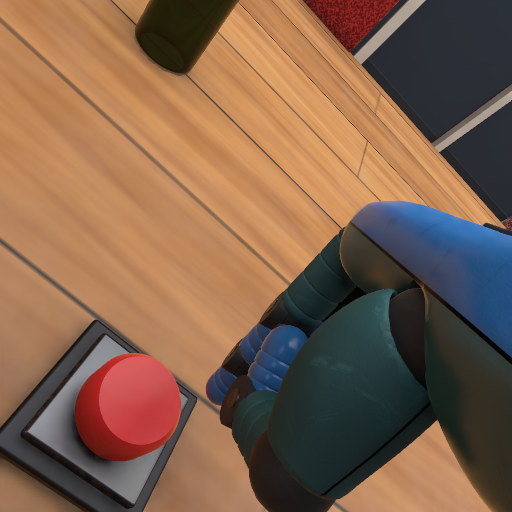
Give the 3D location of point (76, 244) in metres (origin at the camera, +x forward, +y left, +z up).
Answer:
(0.235, 0.101, 0.006)

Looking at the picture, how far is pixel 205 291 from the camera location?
0.279m

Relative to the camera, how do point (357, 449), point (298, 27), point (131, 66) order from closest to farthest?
point (357, 449) → point (131, 66) → point (298, 27)

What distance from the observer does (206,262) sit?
29.3cm

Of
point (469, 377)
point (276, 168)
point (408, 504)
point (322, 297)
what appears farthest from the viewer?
point (276, 168)

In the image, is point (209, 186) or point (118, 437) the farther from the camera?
point (209, 186)

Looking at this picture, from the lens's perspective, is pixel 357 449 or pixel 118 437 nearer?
pixel 357 449

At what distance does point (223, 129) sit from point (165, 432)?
293 millimetres

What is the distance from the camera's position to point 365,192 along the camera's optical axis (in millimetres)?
537

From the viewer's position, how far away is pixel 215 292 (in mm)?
284

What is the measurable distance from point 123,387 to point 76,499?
1.88 inches

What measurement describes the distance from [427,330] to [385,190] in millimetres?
544

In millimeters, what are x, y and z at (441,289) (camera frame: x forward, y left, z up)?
(76, -34, -6)

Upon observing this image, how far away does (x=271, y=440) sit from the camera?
96 millimetres

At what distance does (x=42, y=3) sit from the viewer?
1.046 feet

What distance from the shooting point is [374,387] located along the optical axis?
0.080 m

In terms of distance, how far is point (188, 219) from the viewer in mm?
303

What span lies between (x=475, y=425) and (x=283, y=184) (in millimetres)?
365

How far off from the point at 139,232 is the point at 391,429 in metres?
0.218

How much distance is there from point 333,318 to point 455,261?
2.8 cm

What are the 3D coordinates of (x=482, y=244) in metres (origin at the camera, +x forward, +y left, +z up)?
(0.079, -0.043, 0.002)

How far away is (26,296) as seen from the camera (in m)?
0.203
